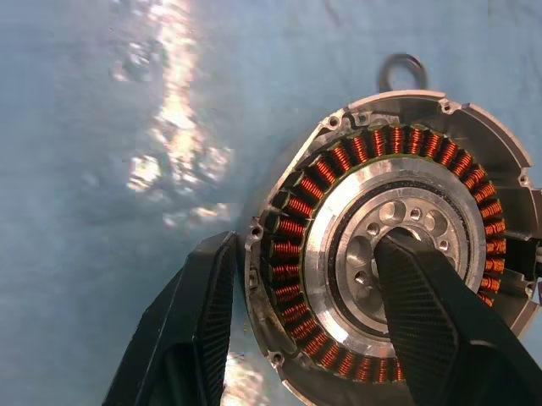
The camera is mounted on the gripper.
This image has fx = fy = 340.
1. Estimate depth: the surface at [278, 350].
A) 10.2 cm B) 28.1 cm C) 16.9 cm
A
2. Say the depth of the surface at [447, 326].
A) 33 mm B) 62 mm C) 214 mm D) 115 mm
B
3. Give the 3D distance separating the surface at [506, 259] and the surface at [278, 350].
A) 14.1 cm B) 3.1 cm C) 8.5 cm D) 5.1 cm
C
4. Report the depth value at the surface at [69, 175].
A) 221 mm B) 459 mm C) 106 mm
C
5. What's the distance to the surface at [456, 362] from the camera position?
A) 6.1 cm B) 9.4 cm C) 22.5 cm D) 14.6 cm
A
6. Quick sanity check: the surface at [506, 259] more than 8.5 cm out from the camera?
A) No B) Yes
B
